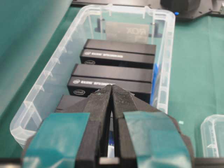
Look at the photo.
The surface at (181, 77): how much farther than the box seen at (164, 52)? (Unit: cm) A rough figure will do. 17 cm, approximately.
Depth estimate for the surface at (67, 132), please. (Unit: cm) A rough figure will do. Depth: 7 cm.
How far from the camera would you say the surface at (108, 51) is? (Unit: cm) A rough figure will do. Somewhere near 42 cm.
